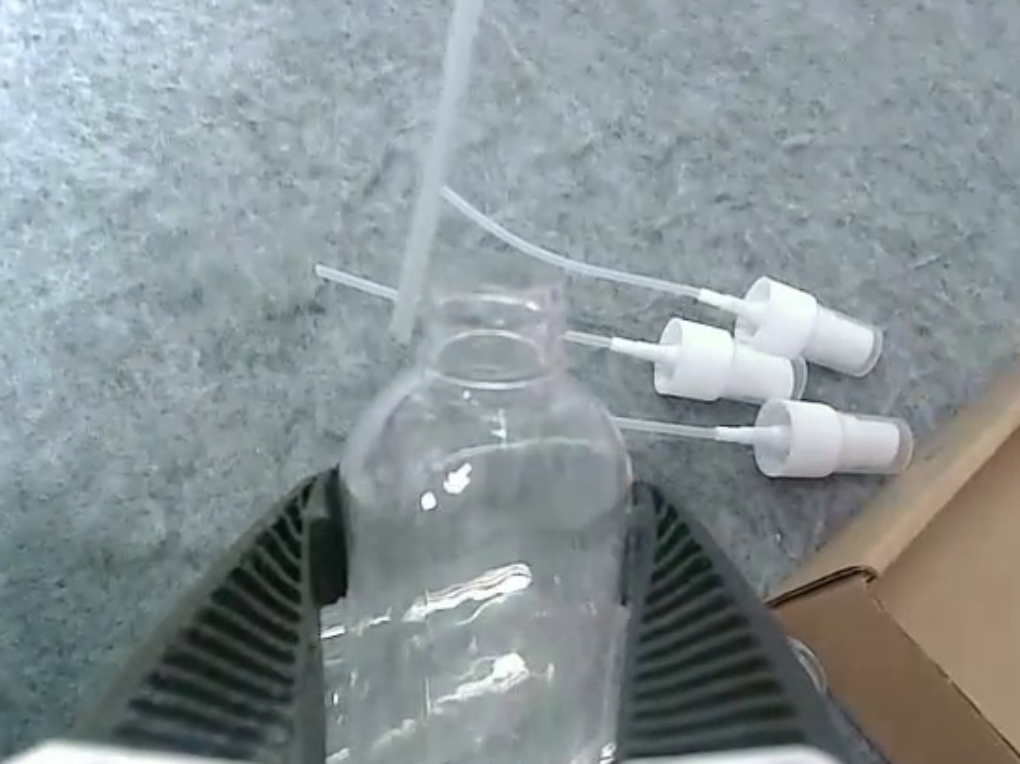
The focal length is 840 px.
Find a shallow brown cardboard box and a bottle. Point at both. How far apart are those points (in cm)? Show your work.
Shallow brown cardboard box: at (948, 612), depth ≈ 23.5 cm
Bottle: at (485, 468), depth ≈ 13.7 cm
Offset in the image plane ≈ 13.5 cm
Depth offset = 23.5 − 13.7 = 9.8 cm
Total distance = √(offset in the image plane² + depth offset²) = √(13.5² + 9.8²) = 16.7 cm
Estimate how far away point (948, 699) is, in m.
0.18
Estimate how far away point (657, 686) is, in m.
0.09
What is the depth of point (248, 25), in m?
0.28
